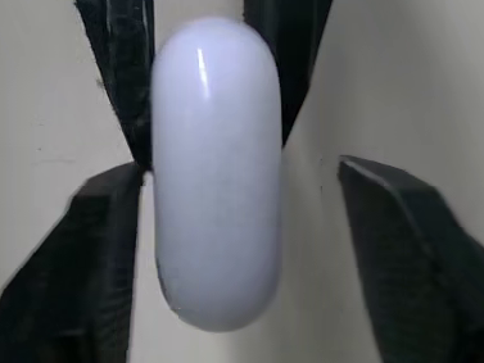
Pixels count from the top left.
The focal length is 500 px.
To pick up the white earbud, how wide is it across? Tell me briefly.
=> About 0.021 meters.
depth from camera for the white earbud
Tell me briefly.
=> Estimated at 0.078 meters.
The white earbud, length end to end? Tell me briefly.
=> Roughly 0.053 meters.
